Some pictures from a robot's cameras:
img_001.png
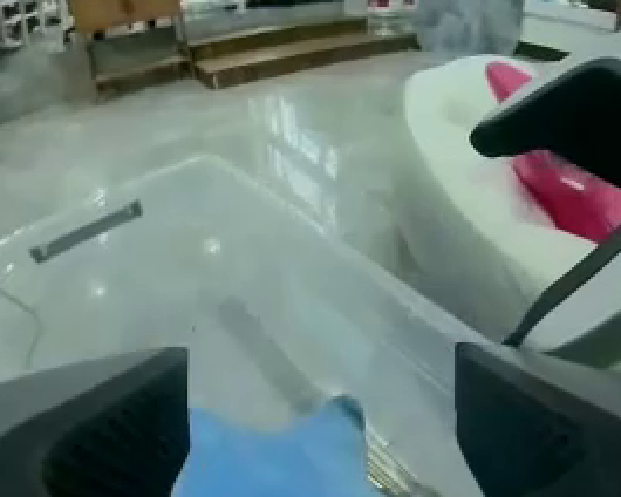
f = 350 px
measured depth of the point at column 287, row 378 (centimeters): 58
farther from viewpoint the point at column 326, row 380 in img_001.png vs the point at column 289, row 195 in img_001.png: point at column 289, row 195 in img_001.png
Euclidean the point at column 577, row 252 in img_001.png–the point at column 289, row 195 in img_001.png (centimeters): 73
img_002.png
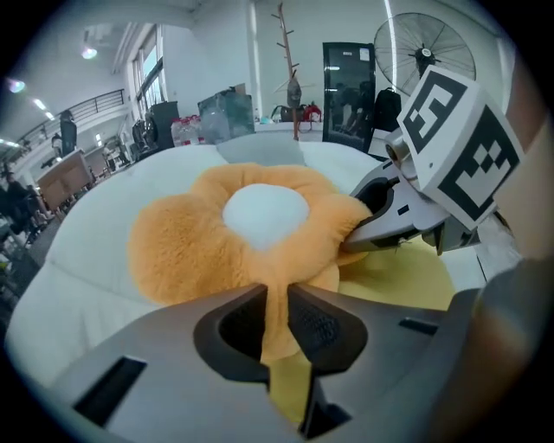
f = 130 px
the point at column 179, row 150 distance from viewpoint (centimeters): 30
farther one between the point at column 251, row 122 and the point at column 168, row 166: point at column 251, row 122
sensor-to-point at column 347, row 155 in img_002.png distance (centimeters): 35
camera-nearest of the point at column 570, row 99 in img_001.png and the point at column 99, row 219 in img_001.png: point at column 570, row 99 in img_001.png
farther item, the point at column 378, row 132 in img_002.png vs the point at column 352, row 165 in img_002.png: point at column 378, row 132 in img_002.png
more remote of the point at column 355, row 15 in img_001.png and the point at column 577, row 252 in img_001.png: point at column 355, row 15 in img_001.png
